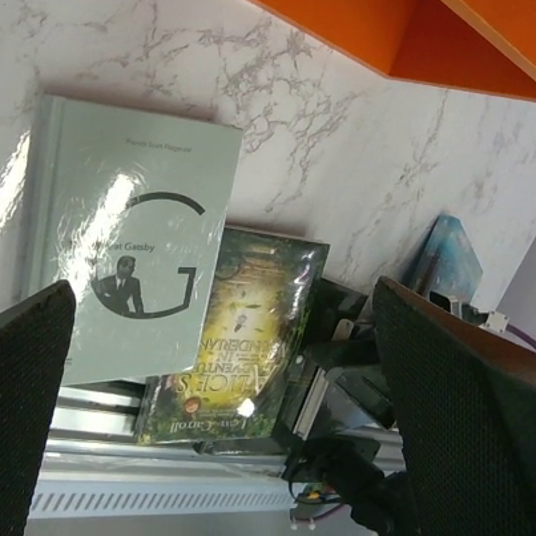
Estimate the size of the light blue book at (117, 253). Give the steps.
Actual size ~ 21.3 cm
Opposite edges: (95, 381), (142, 112)
Size in the image = sqrt((142 - 95)**2 + (381 - 112)**2) = 273 px
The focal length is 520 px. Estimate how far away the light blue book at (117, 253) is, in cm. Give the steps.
Distance from the camera = focal length * actual size / size in the image = 520 * 21.3 / 273 = 40.6 cm
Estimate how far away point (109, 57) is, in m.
0.365
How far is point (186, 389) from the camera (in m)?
0.484
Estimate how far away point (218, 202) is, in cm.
42.2
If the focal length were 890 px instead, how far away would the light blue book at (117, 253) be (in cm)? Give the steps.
Distance from the camera = focal length * actual size / size in the image = 890 * 21.3 / 273 = 69.4 cm
